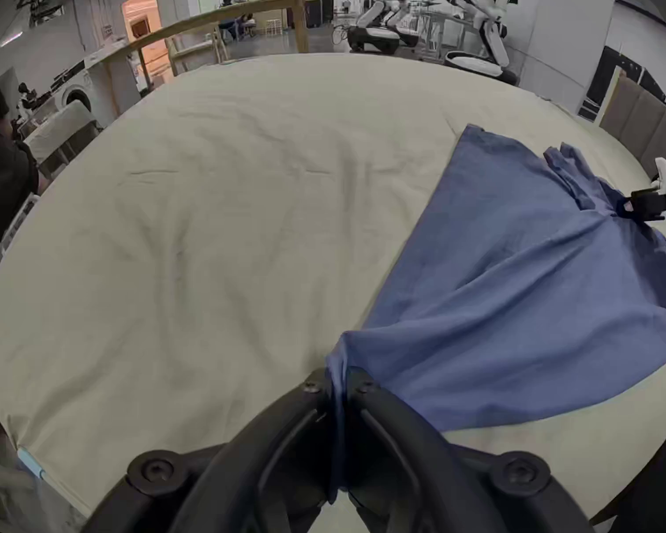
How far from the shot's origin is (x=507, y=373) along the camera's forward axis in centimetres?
14.5

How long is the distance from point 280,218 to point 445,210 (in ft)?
0.511

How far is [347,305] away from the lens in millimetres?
173

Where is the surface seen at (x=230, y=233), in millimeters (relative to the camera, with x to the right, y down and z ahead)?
(-92, -29, 210)

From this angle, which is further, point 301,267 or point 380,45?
point 380,45

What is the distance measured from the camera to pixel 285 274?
187 mm

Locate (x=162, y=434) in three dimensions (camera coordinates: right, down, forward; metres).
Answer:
(-0.116, 0.115, 0.120)

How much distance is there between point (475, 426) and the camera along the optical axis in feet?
0.436

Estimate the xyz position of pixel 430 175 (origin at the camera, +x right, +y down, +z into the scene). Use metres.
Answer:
(0.108, -0.101, 0.254)

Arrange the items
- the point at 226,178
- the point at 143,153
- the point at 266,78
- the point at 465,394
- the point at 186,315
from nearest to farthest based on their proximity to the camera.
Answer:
the point at 465,394 → the point at 186,315 → the point at 226,178 → the point at 143,153 → the point at 266,78

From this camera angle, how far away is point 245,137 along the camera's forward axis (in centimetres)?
31.0

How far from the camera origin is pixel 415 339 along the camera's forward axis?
152mm

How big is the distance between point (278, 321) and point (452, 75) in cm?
88.1

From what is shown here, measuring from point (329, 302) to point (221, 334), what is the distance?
80mm

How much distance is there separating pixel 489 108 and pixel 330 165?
464 millimetres

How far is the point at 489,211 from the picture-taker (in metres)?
0.226

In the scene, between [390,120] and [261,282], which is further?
[390,120]

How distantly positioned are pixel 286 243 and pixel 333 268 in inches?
1.80

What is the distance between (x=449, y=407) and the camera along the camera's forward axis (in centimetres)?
13.8

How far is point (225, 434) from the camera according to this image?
0.127m

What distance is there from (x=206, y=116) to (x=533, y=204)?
54.2 cm

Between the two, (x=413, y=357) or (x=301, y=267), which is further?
(x=301, y=267)

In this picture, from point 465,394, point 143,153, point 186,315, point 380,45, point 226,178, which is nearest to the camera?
point 465,394
